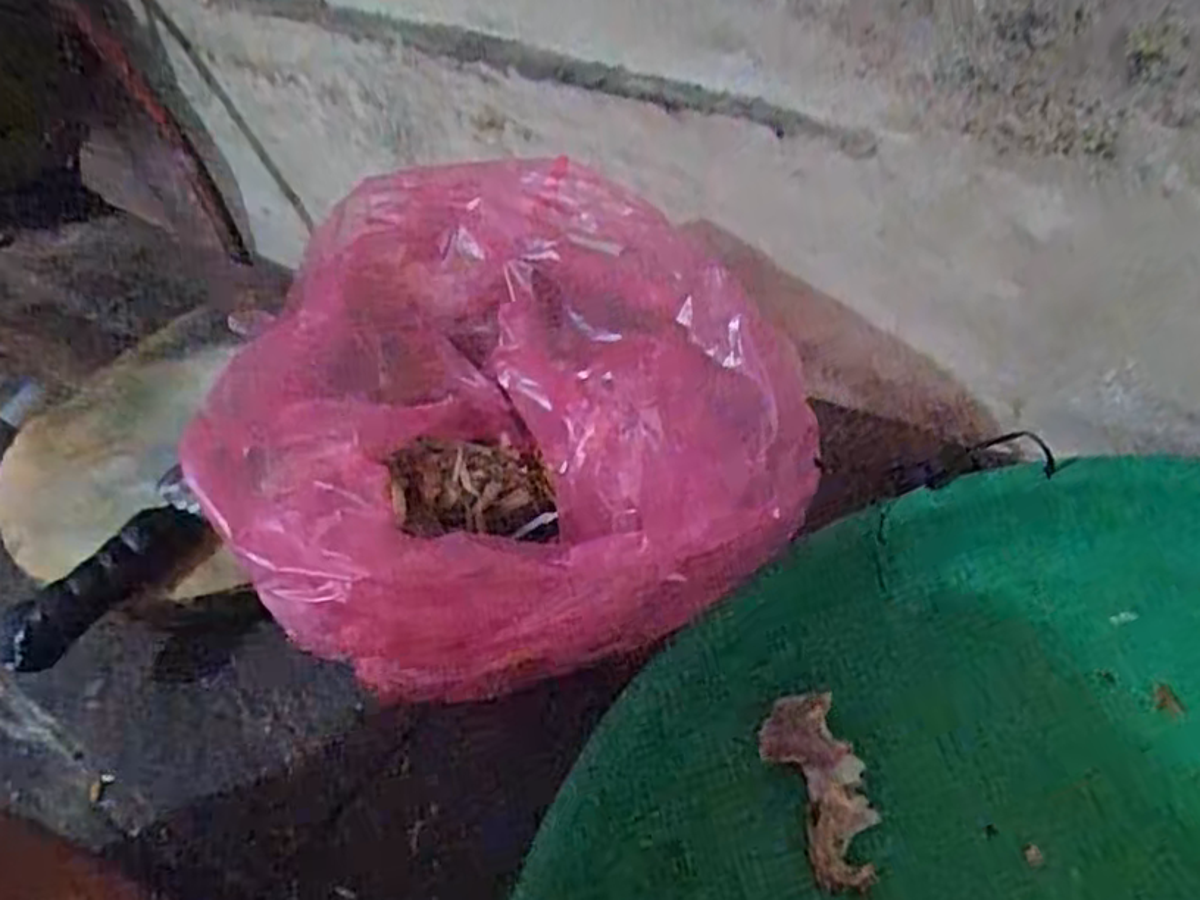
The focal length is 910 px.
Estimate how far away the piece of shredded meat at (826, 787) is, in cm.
38.6
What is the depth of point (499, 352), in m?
0.42
